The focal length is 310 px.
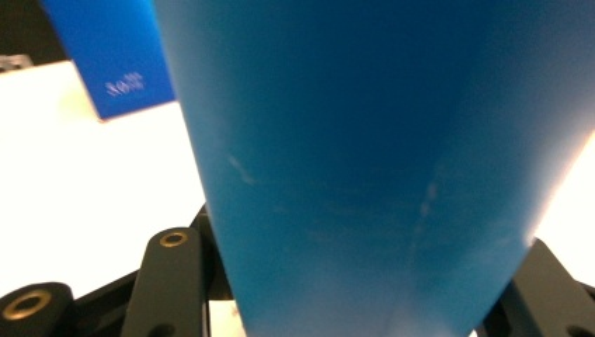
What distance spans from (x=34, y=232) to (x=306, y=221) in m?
0.24

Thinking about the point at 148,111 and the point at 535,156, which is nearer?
the point at 535,156

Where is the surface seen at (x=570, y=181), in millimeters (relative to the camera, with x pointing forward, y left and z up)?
(230, -208, -10)

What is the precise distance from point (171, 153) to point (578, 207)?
1.025 ft

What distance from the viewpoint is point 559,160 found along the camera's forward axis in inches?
1.69

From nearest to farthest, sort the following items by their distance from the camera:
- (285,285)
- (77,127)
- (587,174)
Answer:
(285,285), (587,174), (77,127)

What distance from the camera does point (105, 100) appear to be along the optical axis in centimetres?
31.2

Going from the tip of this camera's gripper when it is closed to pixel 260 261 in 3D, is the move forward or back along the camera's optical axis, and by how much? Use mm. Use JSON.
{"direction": "back", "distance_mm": 55}

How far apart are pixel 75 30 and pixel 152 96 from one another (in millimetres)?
87

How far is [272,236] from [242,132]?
0.78 inches

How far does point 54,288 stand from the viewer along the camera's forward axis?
0.06 metres

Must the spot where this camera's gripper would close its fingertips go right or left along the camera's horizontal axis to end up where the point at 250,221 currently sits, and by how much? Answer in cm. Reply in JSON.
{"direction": "left", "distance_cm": 1.7}

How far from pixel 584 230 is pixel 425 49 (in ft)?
0.79

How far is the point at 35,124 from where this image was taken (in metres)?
0.31

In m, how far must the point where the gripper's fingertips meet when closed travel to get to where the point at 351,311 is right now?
0.06

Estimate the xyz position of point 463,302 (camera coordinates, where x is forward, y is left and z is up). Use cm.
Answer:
(6.1, -3.4, -2.7)

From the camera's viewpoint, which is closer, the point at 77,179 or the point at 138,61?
the point at 77,179

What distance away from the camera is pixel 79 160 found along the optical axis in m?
0.26

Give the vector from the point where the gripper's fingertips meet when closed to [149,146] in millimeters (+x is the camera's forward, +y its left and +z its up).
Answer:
(164, 143, 26)

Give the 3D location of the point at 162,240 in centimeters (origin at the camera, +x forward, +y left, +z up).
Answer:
(7.6, 3.4, -1.8)

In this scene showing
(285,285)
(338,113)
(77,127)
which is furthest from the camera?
(77,127)

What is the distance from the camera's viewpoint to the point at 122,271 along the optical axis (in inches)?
7.04

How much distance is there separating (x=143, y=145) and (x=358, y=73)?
28.5 cm

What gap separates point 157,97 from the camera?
33.8cm

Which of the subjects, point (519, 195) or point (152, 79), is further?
point (152, 79)

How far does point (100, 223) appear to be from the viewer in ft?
0.68

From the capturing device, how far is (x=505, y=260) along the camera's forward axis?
56 mm
